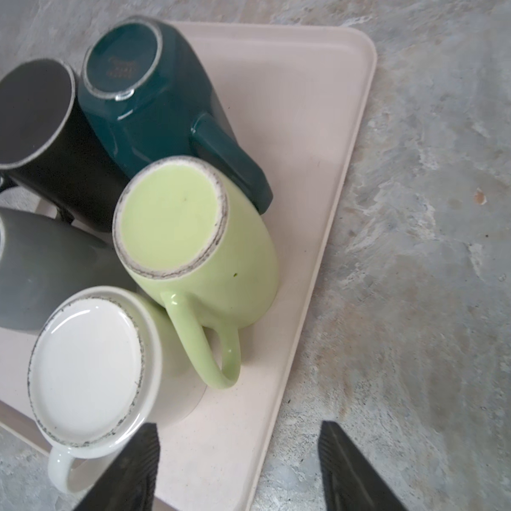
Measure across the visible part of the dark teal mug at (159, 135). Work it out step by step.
Real size: about 7.6 cm
Opposite edges: (115, 161), (219, 101)
Apparent size = sqrt((219 - 115)^2 + (161 - 101)^2) = 120 px
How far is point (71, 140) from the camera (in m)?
0.183
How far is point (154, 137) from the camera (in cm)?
17.0
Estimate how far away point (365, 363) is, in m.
0.197
